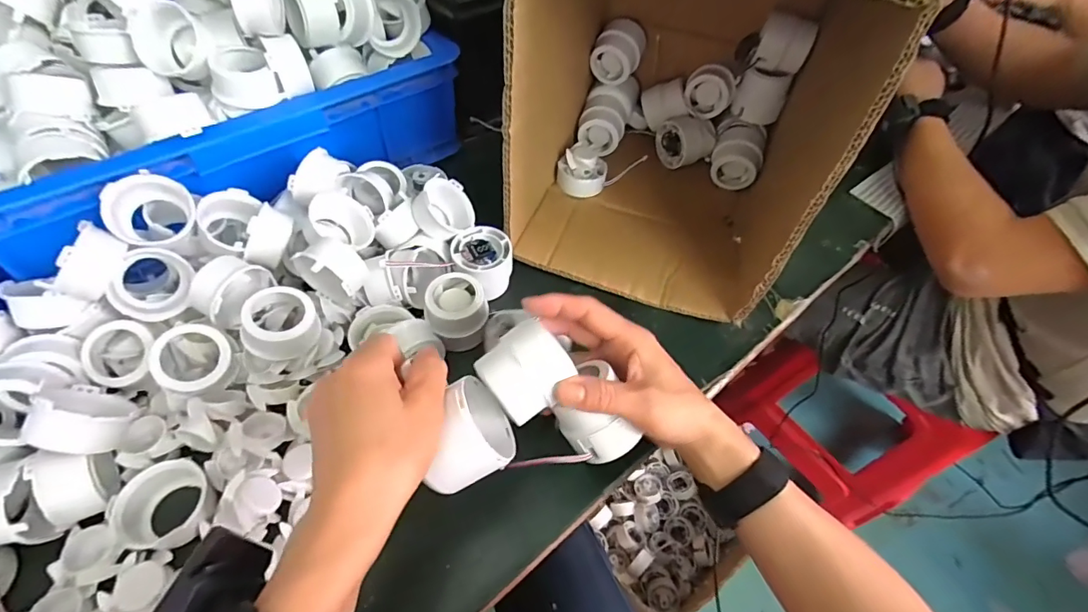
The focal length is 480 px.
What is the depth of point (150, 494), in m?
0.31
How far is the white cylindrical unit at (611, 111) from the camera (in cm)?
57.1
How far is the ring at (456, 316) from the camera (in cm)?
40.7
